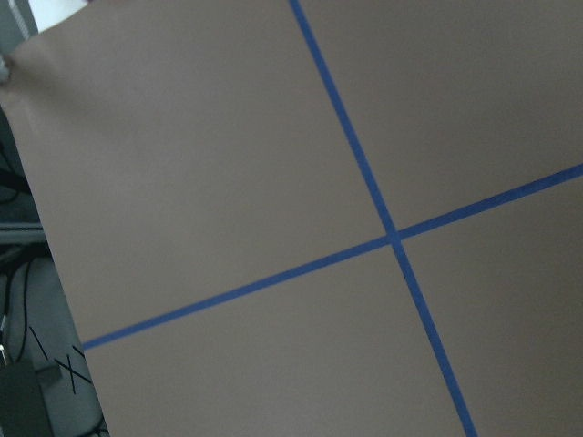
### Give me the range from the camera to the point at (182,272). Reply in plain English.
The distance between the lens and the point at (182,272) is 481 mm.

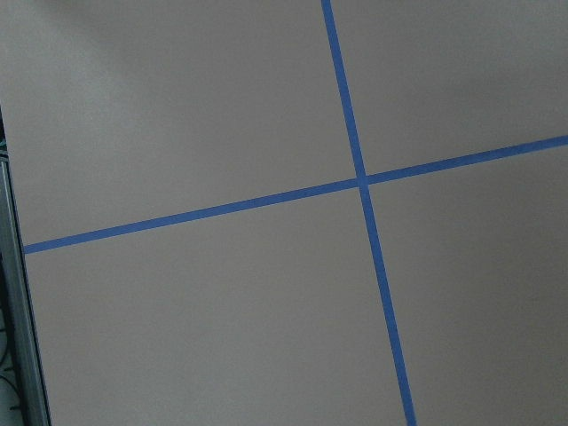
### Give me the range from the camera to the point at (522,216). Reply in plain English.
The distance between the lens and the point at (522,216) is 423 mm.

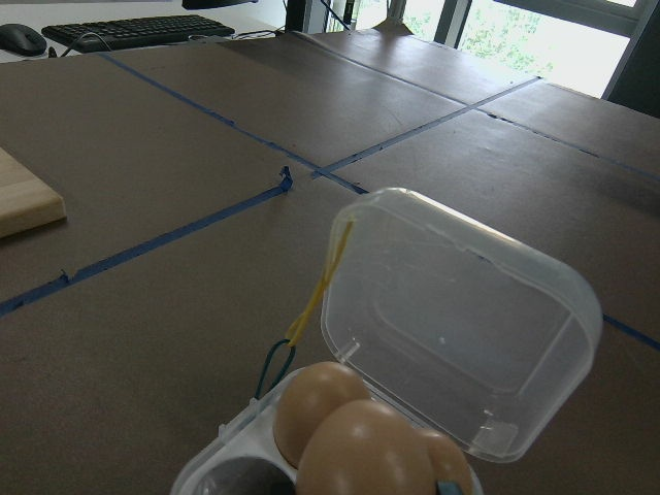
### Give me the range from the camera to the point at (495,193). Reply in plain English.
The distance between the lens and the point at (495,193) is 532 mm.

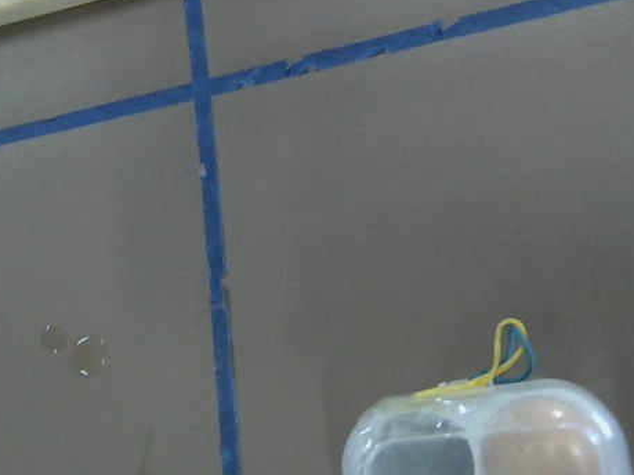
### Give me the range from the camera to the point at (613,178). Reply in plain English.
The distance between the lens and the point at (613,178) is 280 mm.

